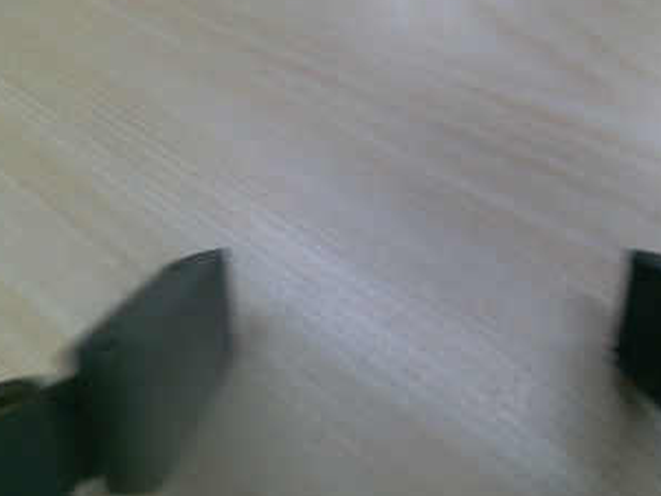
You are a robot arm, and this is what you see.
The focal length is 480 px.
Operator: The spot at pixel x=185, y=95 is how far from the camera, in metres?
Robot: The spot at pixel x=185, y=95 sits about 0.147 m away.
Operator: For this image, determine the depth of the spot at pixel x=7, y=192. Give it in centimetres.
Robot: 13.5 cm from the camera.
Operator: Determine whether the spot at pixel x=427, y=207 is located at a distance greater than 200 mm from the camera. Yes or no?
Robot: no
